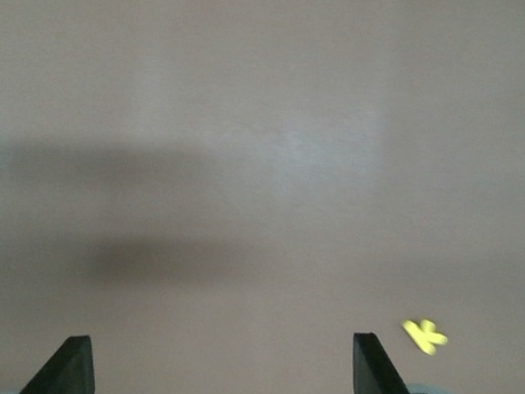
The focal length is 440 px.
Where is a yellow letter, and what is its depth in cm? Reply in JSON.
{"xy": [424, 336], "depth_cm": 37.0}
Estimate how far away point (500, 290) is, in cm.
38.4
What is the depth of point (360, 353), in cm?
13.7
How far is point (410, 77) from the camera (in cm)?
36.7
